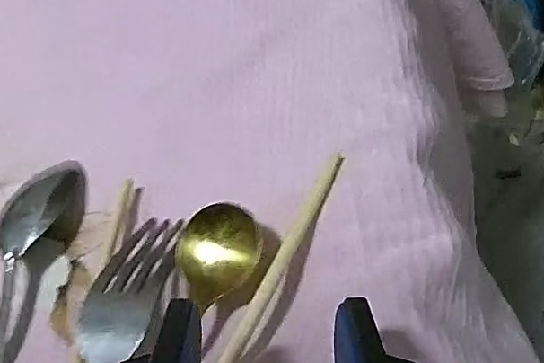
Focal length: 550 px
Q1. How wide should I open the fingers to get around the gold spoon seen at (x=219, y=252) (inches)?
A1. 1.1 inches

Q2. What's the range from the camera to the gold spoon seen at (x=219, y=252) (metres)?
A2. 0.163 metres

